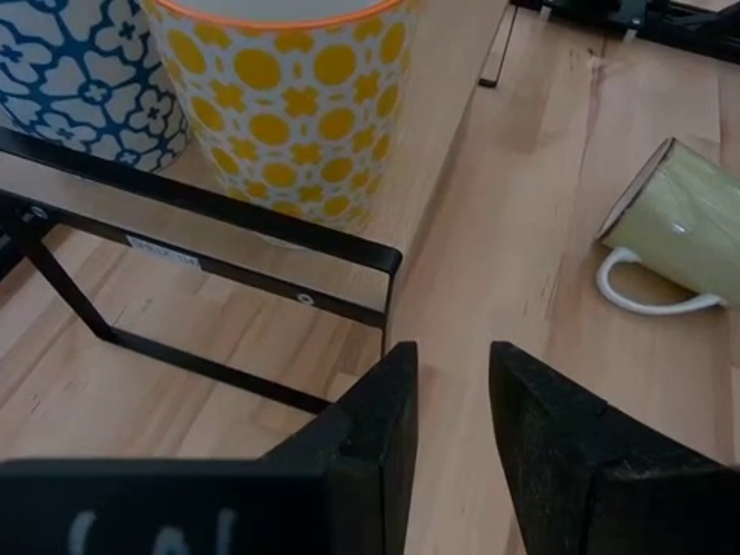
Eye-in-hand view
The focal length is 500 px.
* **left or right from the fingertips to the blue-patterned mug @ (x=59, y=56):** Left
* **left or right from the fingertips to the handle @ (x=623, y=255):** Right
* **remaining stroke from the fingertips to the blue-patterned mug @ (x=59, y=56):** 9 centimetres
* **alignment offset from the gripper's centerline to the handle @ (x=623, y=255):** 15 centimetres to the right and 6 centimetres down
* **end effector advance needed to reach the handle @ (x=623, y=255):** 27 centimetres
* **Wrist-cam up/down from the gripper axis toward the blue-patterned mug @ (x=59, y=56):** Up
